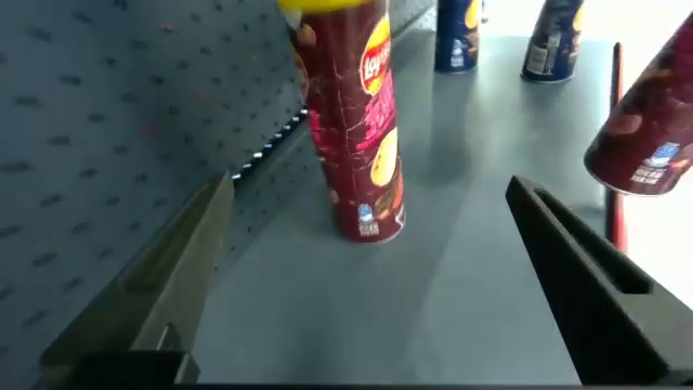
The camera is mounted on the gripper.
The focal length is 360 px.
> How far off is the spot at pixel 231,99 from whoever took this picture? I need it in m.
0.264 m.
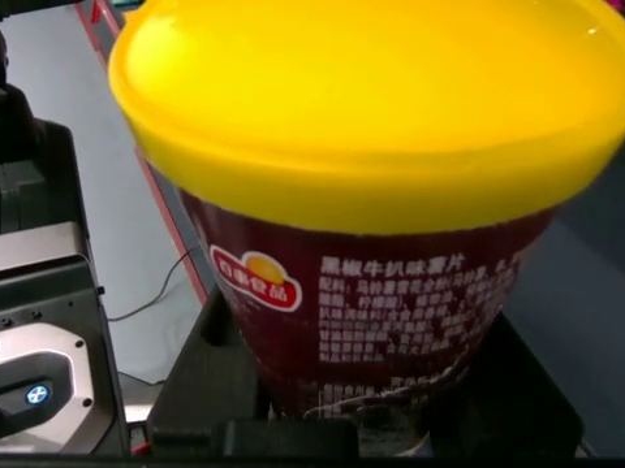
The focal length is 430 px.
> How far off is the spot at pixel 163,362 from whoever took this picture? I need it in m.
1.020 m.
